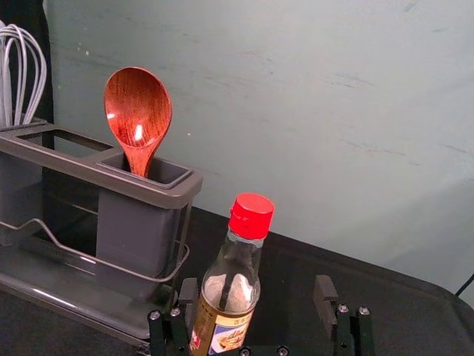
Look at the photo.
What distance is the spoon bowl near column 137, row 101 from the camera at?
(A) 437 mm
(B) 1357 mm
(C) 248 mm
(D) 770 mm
(C) 248 mm
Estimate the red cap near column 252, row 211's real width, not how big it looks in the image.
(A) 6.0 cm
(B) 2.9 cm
(B) 2.9 cm
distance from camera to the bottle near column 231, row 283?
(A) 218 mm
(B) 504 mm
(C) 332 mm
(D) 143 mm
(A) 218 mm
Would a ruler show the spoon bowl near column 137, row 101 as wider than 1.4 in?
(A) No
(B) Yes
(B) Yes
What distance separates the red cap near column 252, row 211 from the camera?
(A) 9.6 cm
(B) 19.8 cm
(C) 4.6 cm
(B) 19.8 cm
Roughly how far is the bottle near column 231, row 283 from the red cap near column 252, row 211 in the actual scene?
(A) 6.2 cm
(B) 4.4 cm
(A) 6.2 cm
